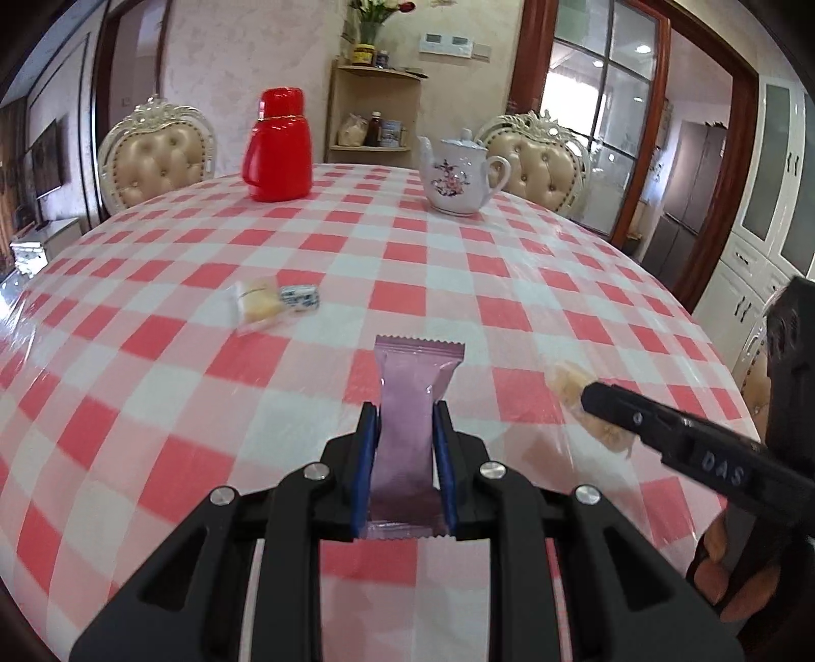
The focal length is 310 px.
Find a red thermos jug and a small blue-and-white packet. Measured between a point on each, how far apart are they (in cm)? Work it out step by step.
Red thermos jug: at (277, 148), depth: about 47.6 cm
Small blue-and-white packet: at (299, 297), depth: about 27.1 cm
Offset across the image: about 34.7 cm
Depth offset = 47.6 - 27.1 = 20.5 cm
Distance = sqrt(offset across the image^2 + depth offset^2) = sqrt(34.7^2 + 20.5^2) = 40.3 cm
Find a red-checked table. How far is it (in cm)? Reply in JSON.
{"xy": [458, 284], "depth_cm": 35.6}
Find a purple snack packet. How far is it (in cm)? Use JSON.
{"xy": [411, 407], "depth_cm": 11.8}
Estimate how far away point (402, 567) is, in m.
0.127
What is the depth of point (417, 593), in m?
0.116
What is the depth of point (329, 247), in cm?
39.2
